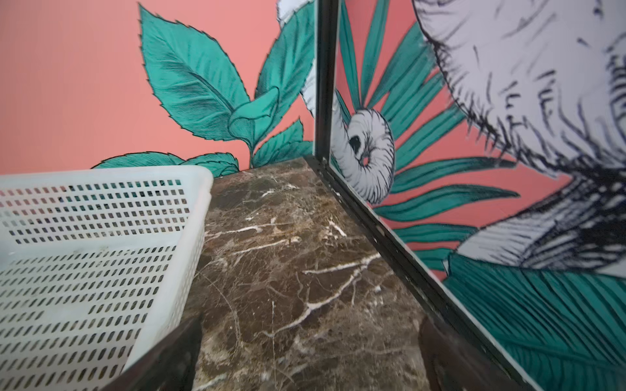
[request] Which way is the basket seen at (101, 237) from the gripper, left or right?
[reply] left
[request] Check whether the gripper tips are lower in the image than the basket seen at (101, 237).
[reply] Yes.
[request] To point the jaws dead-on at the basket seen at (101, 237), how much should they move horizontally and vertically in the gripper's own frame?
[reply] The gripper should go 31.8 cm left and 10.5 cm down.
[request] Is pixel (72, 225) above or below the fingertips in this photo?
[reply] Pixel (72, 225) appears above the fingertips in the photo.
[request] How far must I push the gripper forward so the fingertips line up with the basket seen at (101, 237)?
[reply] Around 20.8 cm to go.
